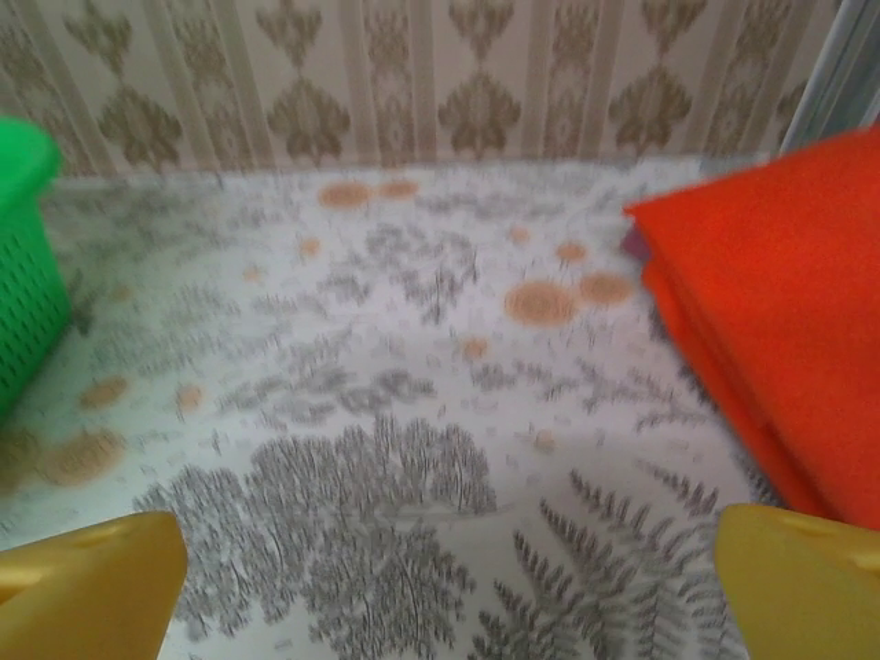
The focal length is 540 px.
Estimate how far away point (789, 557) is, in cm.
7.6
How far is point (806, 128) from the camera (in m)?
0.444
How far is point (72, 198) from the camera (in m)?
0.409
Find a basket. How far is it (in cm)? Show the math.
Pixel: (35, 305)
Endpoints: (35, 127), (35, 373)
Apparent size = 373 - 127 = 246 px
Physical size: about 12.4 cm
Distance from the camera = focal length * physical size / apparent size = 540 * 12.4 / 246 = 27.2 cm
